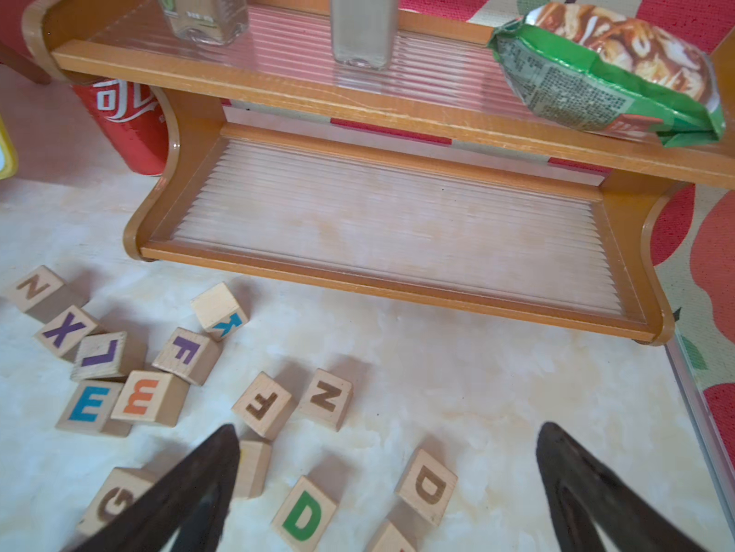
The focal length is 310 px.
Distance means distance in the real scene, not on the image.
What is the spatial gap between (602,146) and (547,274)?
165 millimetres

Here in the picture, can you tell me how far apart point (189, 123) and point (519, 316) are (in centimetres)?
37.4

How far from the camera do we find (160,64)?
0.20m

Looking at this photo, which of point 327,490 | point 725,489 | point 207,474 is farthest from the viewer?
point 725,489

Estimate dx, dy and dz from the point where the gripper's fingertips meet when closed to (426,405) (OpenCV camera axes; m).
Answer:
(0.044, 0.051, 0.161)

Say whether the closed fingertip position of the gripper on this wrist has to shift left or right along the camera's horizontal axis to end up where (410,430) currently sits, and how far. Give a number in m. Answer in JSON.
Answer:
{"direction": "right", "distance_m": 0.029}

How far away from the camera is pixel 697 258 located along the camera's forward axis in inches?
13.35

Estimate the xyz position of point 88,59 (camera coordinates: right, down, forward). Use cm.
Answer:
(-17.0, -12.4, 19.6)

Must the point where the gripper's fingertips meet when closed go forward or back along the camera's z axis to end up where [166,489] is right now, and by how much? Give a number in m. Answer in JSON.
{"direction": "back", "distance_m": 0.023}

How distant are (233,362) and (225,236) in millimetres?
127

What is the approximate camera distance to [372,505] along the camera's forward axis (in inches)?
8.69

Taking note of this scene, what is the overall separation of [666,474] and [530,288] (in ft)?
0.56

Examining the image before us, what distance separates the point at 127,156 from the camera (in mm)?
340

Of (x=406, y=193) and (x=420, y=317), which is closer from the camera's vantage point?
(x=420, y=317)

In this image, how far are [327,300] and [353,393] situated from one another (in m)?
0.09

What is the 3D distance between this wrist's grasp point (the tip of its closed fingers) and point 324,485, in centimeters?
16.2

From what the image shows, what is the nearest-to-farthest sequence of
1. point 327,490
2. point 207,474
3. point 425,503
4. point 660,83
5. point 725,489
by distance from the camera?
point 207,474 → point 660,83 → point 425,503 → point 327,490 → point 725,489

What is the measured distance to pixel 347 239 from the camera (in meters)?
0.34

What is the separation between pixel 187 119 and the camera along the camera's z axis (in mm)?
323

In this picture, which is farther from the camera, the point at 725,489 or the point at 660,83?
the point at 725,489

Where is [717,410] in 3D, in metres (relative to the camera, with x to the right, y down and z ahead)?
(0.363, 0.130, 0.302)

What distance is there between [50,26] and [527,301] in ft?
1.33

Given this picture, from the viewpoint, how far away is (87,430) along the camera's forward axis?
8.35 inches

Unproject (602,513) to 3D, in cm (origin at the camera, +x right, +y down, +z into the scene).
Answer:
(5.1, 4.8, 6.5)

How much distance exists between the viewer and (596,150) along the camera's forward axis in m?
0.18

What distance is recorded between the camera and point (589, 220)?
0.36 meters
